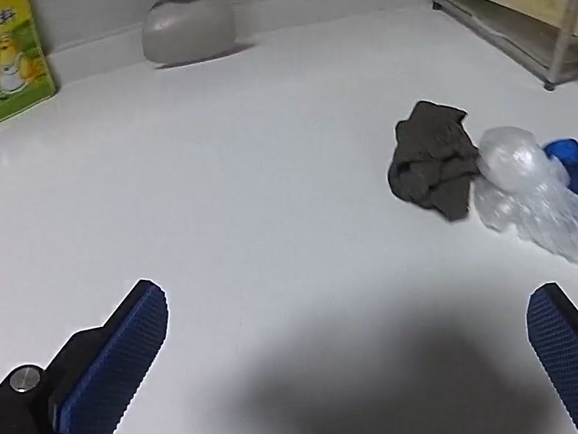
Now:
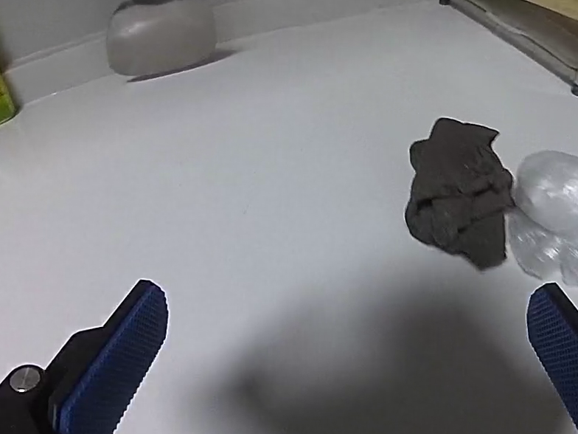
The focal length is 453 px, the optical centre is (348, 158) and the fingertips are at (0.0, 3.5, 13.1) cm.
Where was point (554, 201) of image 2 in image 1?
[506, 165]
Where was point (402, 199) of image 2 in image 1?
[385, 165]
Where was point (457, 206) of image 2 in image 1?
[429, 169]
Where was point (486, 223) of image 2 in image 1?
[453, 184]
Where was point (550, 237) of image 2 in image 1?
[505, 196]
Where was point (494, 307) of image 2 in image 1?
[462, 259]
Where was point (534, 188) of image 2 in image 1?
[491, 155]
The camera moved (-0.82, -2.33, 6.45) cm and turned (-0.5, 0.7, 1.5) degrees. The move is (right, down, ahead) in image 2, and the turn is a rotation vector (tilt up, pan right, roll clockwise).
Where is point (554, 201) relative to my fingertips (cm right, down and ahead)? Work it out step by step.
Match in image 1: (506, 165)
Lens distortion: too large to triangulate
Estimated depth ≈ 22.0 cm
Right of the camera ≈ 10.8 cm
Down from the camera ≈ 2.2 cm
Offset = (right, down, depth) - fingertips = (10.8, 2.2, 22.0) - (0.0, 3.5, 13.1) = (10.8, -1.3, 8.9) cm
If I closed now, would that point be between the fingertips? no
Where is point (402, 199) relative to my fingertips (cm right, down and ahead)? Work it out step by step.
Match in image 1: (385, 165)
Lens distortion: small
Corrected for the turn = (385, 165) rotated by (0.5, -0.7, -1.5) degrees = (380, 160)
Disparity in y = 160 - 199 = -39 px
Pixels from centre = 160 - 158 = 2 px
Depth = (focal length × move down - pixels from centre × move ahead) / disparity = (453 × (-2.33) - 2 × 6.45) / (-39) = (-1055.49 - 12.9) / (-39) = -1068.39 / (-39) = 27.4 cm
Right of the camera = (x - centre x) × depth / focal length = (402 - 348) × 27.4 / 453 = 3.3 cm
Down from the camera = (y - centre y) × depth / focal length = (199 - 158) × 27.4 / 453 = 2.5 cm
Offset = (right, down, depth) - fingertips = (3.3, 2.5, 27.4) - (0.0, 3.5, 13.1) = (3.3, -1.0, 14.3) cm
If I closed now, would that point be between the fingertips? no
